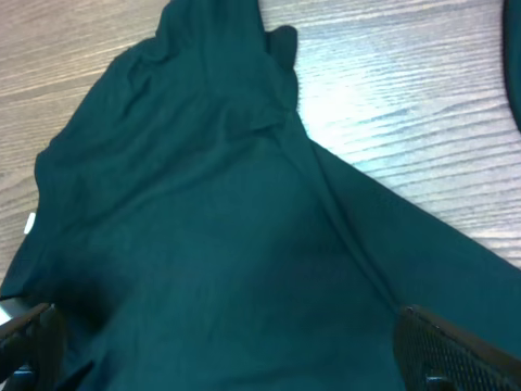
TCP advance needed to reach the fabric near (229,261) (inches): 8.8
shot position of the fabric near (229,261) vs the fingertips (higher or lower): higher
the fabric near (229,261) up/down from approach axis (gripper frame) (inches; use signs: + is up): -5.5
